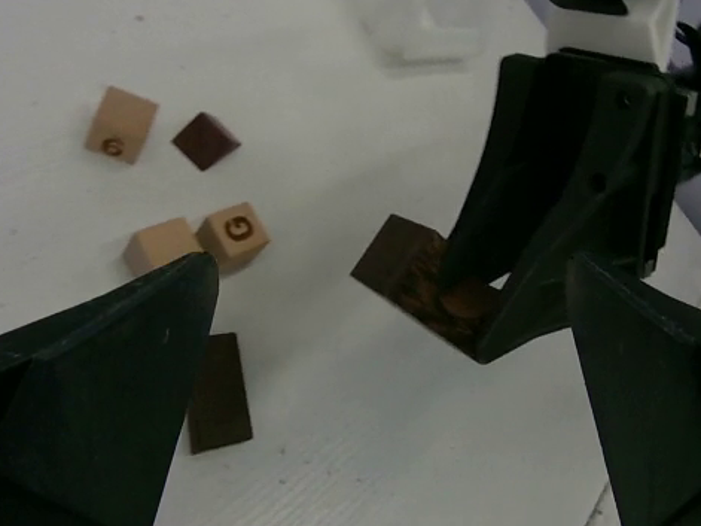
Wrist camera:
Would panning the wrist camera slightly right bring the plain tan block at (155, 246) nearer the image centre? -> No
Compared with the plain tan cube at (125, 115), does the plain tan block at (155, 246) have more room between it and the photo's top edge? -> Yes
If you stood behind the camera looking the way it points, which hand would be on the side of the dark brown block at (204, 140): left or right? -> Left
